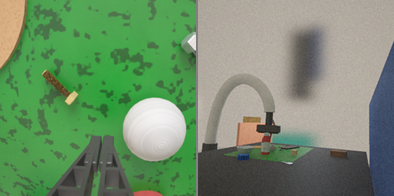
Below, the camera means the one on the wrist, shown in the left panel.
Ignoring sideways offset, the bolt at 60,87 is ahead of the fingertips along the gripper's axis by 11 millimeters.
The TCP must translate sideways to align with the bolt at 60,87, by 28 millimeters to the left.
